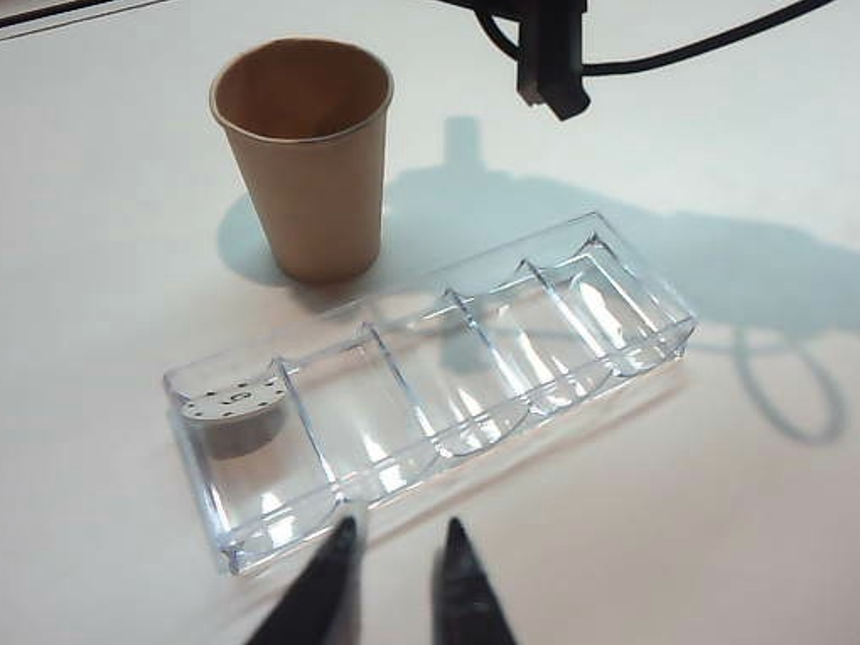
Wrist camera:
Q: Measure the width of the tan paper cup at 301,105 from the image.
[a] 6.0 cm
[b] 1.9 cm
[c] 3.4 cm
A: a
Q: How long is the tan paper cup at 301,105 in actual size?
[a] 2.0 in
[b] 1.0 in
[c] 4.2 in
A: c
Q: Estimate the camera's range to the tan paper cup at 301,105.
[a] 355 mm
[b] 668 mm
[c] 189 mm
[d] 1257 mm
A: a
